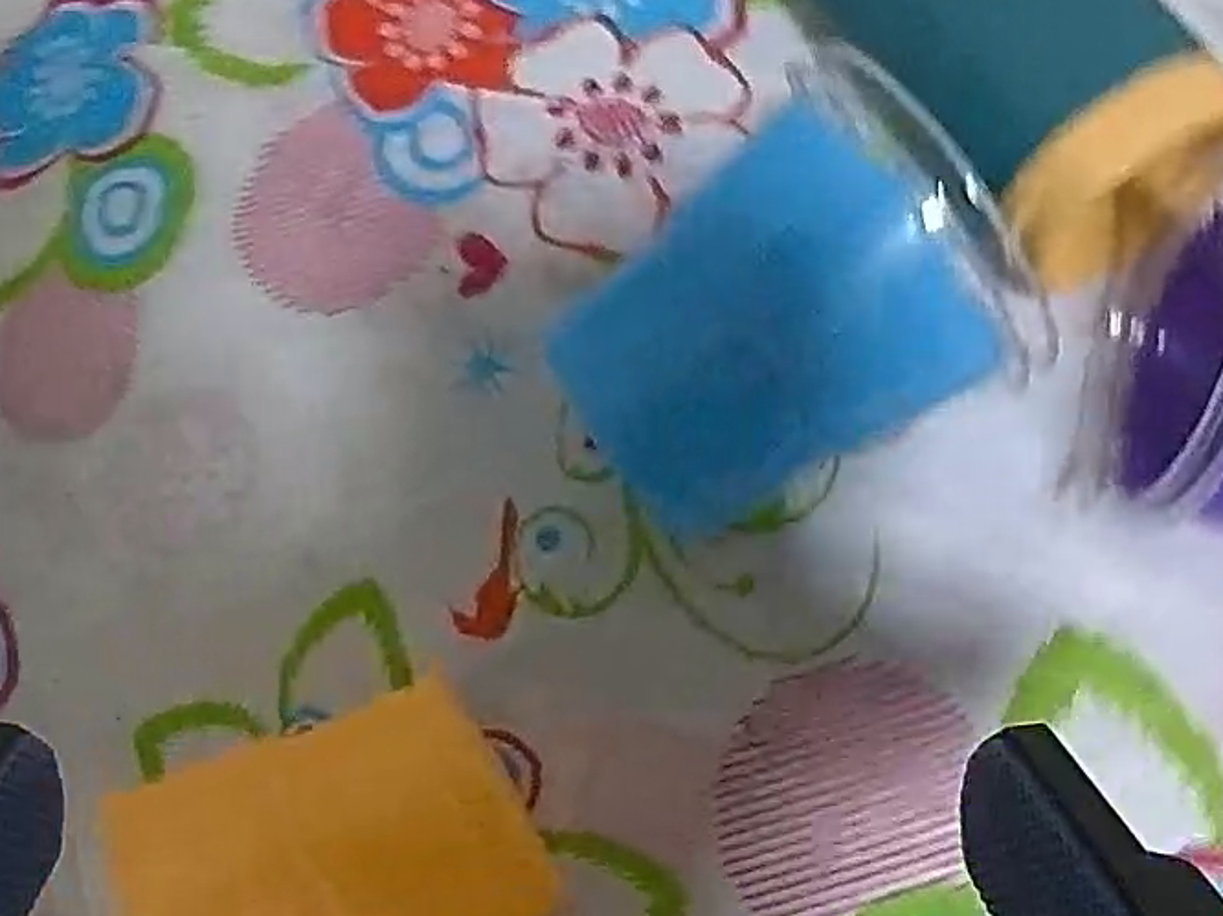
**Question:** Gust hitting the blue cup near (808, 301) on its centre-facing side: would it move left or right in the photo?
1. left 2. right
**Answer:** 2.

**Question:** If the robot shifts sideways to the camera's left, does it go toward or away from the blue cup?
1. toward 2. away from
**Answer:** 2.

